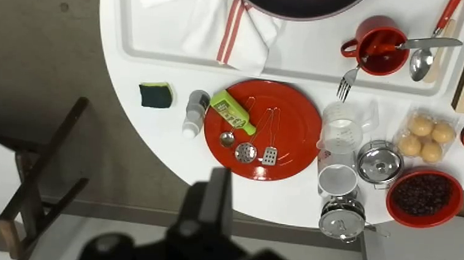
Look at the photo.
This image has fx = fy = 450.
estimated width of the red bowl at (424, 175): 0.159 meters
farther item, the red bowl at (424, 175) vs the red mug at (380, 33): The red bowl
viewer distance to the red plate at (286, 156): 0.982 meters
lens-to-tray at (298, 55) distance: 0.879 meters
